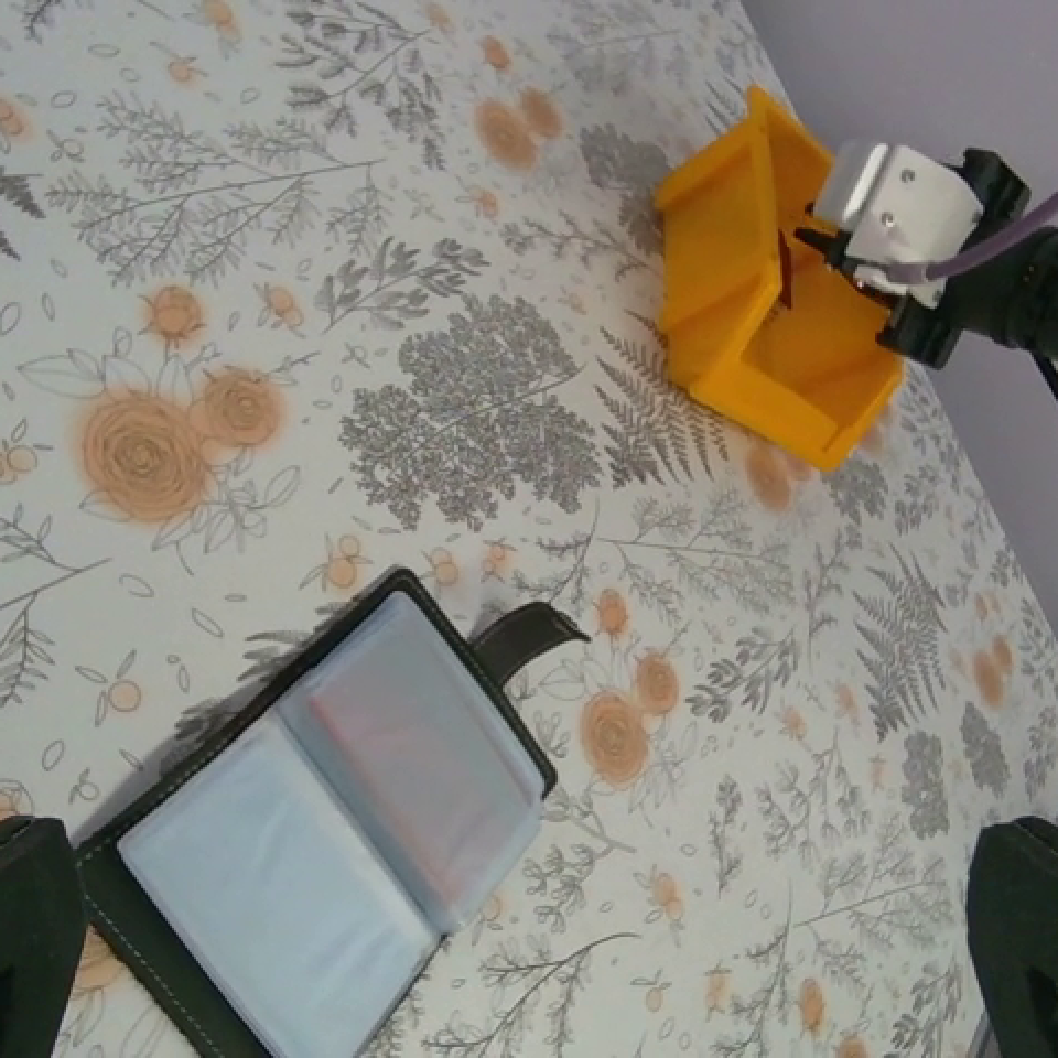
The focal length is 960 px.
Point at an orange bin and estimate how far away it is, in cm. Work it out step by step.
Location: (781, 391)
Edge pixels: (707, 148), (824, 469)
Span in pixels = sqrt((824 - 707)^2 + (469 - 148)^2) = 342 px
Physical span: about 18.9 cm
Depth = focal length * physical span / span in pixels = 960 * 18.9 / 342 = 53.1 cm
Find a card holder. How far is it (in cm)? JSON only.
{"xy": [131, 924], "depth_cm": 25.7}
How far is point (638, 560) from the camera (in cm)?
45.3
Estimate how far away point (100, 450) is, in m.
0.297
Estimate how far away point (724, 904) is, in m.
0.417
